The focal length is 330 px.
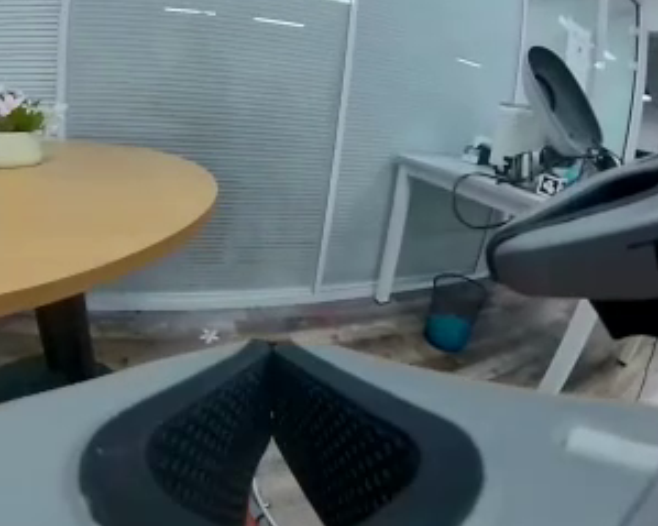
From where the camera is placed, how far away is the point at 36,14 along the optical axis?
2.059ft

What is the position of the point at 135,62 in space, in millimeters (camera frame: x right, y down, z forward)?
(-656, -667, 865)

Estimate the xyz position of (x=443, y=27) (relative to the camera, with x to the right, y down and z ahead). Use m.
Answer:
(0.582, -1.054, 1.283)

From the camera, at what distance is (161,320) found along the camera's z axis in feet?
4.29

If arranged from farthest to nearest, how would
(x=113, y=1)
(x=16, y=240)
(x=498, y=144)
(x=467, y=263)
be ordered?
1. (x=467, y=263)
2. (x=498, y=144)
3. (x=113, y=1)
4. (x=16, y=240)

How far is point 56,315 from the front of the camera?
509 mm

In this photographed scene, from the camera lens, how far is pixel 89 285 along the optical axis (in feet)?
0.95

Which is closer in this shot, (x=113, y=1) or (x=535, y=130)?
(x=113, y=1)

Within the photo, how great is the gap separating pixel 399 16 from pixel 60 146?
55.65 inches

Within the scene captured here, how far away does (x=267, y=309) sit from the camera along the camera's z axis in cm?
153.0

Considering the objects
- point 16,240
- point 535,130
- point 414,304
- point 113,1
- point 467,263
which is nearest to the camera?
point 16,240

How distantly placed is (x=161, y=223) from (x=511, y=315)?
1855 mm

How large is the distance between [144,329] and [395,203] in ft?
4.01

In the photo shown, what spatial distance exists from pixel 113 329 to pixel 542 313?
2.15 meters

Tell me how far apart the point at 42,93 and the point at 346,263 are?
1475 millimetres

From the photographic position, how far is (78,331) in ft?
1.79

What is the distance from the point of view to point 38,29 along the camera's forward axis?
25.89 inches

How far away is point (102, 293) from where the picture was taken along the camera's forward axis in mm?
1236

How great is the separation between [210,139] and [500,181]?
1043 mm

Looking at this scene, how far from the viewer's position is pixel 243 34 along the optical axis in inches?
38.16

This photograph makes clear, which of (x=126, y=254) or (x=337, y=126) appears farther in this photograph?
(x=337, y=126)

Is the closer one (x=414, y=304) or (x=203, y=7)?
(x=203, y=7)

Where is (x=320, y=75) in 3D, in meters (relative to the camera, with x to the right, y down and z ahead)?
(-0.016, -0.727, 1.163)
